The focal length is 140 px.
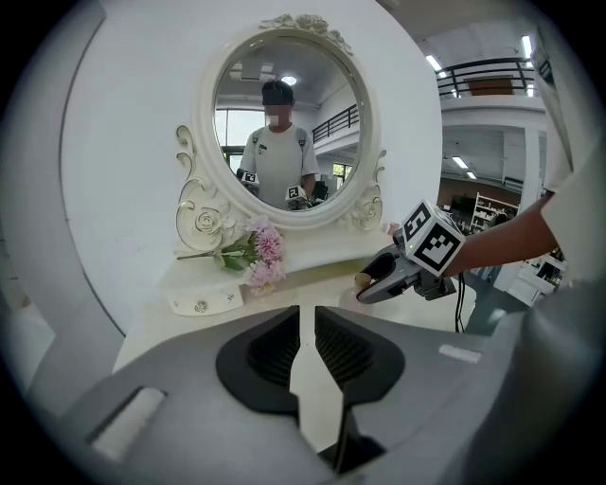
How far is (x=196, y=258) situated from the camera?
312 millimetres

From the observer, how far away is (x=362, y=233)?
0.51 m

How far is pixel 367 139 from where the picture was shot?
0.40m

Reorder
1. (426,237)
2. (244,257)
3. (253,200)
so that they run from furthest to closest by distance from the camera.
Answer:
(253,200)
(244,257)
(426,237)

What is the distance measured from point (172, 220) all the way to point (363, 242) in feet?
1.82

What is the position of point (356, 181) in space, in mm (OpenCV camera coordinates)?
(167, -195, 436)

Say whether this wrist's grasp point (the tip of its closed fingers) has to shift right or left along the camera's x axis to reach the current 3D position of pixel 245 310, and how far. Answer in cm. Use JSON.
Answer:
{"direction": "left", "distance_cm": 14.8}

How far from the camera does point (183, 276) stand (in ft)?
0.89

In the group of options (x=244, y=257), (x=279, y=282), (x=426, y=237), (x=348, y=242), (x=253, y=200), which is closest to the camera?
(x=426, y=237)

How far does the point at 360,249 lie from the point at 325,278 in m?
0.14

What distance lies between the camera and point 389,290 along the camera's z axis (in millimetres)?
205

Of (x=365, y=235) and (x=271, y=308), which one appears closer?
(x=271, y=308)

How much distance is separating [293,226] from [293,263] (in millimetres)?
110

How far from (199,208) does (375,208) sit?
55.4 centimetres

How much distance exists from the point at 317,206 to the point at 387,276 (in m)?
0.31

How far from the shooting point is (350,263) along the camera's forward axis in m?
0.50

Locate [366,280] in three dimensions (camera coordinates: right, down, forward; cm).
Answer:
(11.8, 7.8, 25.7)

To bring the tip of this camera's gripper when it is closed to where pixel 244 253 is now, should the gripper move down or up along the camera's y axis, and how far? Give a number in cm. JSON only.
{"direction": "up", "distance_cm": 2.7}

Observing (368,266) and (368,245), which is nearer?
(368,266)

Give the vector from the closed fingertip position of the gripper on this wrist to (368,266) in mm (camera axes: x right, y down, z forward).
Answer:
(125, 2, 175)

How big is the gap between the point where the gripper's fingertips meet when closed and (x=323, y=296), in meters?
0.27

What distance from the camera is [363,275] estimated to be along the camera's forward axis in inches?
10.72

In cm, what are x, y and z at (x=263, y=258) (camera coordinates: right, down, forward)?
(-7.7, 3.2, 25.6)

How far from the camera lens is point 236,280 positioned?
27.9cm

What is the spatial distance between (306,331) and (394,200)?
23.50 inches

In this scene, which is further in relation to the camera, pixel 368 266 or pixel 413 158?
pixel 413 158

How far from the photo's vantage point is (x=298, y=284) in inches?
15.63
